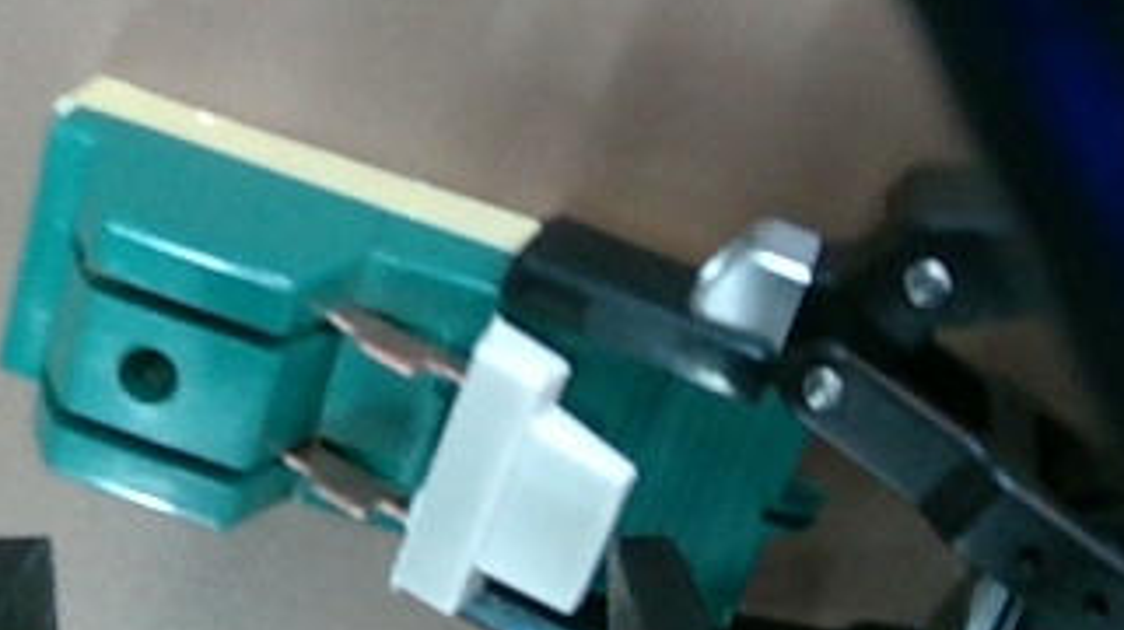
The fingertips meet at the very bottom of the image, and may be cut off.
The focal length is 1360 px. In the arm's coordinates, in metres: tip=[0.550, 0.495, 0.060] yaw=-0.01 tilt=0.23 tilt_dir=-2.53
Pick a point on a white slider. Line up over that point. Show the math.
White slider: pixel (516, 467)
Spot straight below the gripper: (371, 506)
Error right in the image ≈ 0.021 m
Error up in the image ≈ 0.011 m
Image right, in the arm's axes = (cos(yaw), sin(yaw)) = (cos(-0.01), sin(-0.01)) = (1.000, -0.010)
Image up, in the arm's axes = (-sin(yaw), cos(yaw)) = (0.010, 1.000)
Move = error right * image right + error up * image up = 0.021 * (1.000, -0.010) + 0.011 * (0.010, 1.000) = (0.021, 0.011) m
Goal = tip + move = (0.550, 0.495) + (0.021, 0.011) = (0.571, 0.506) m
Length of the move = sqrt(0.021^2 + 0.011^2) = 0.024 m
Lined up before the move (within 0.02 m)? 0.024 >= 0.02, so no
